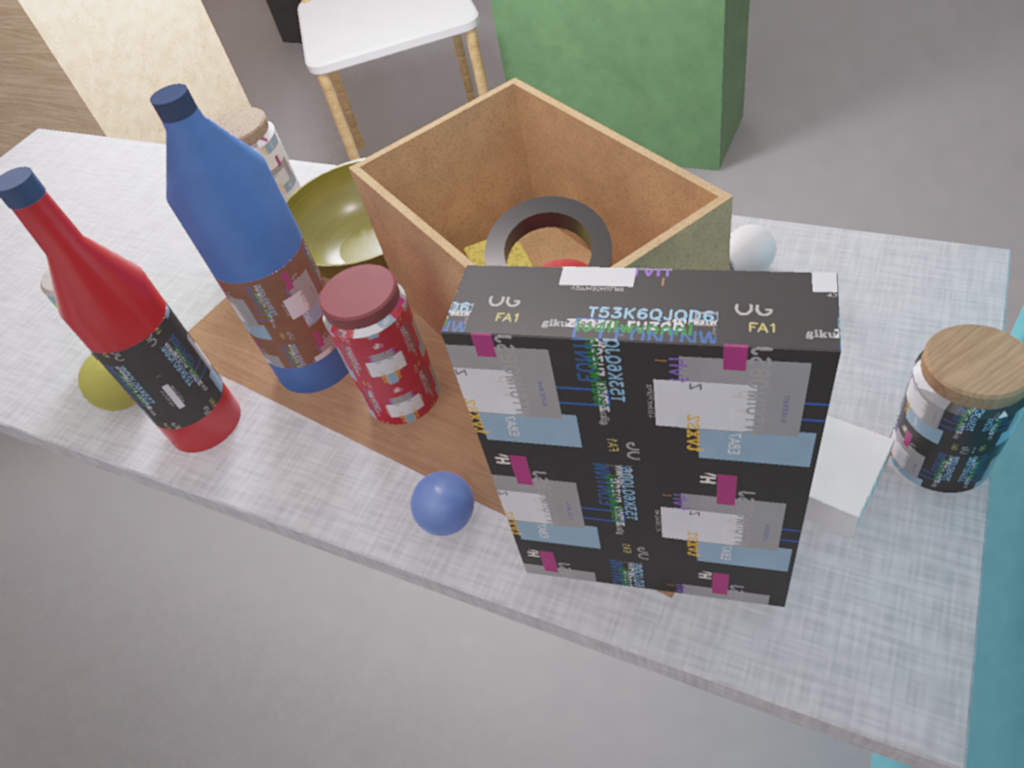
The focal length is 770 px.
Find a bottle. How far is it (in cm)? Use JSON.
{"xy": [125, 323], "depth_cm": 64.0}
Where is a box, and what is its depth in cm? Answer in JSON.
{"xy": [651, 418], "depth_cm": 42.4}
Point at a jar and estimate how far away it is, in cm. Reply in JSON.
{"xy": [959, 408], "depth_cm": 52.8}
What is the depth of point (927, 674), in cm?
52.0
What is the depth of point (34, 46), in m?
1.317
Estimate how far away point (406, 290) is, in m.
0.823
